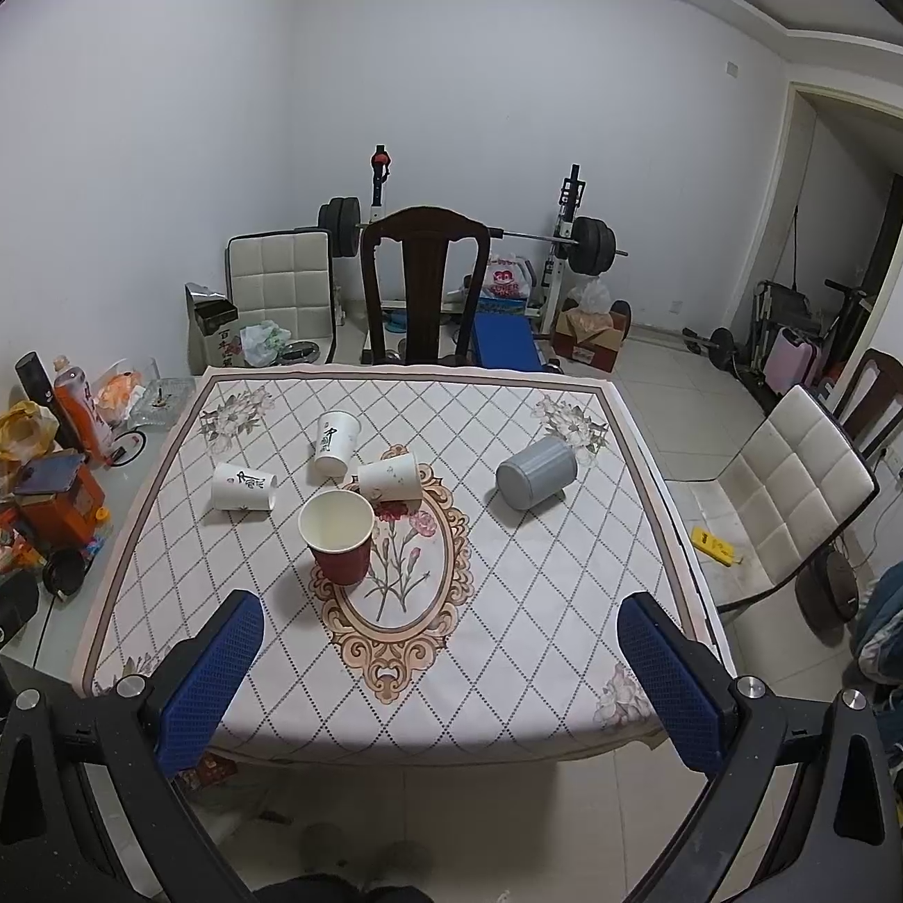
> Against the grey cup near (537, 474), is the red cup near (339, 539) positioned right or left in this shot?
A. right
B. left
B.
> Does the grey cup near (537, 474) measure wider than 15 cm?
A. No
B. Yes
A.
